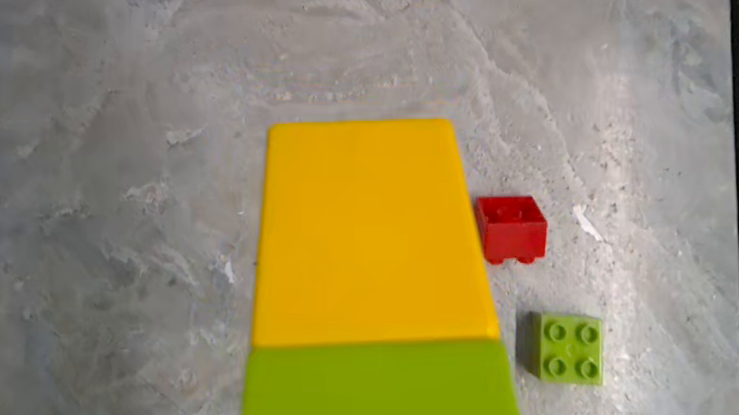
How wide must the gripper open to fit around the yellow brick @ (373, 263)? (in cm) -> Around 3.1 cm, I'd say.
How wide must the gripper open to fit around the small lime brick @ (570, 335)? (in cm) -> Around 3.2 cm, I'd say.
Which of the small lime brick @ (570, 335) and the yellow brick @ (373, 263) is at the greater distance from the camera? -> The farther one is the small lime brick.
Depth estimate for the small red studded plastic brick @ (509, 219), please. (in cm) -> The small red studded plastic brick @ (509, 219) sits about 29.1 cm away.
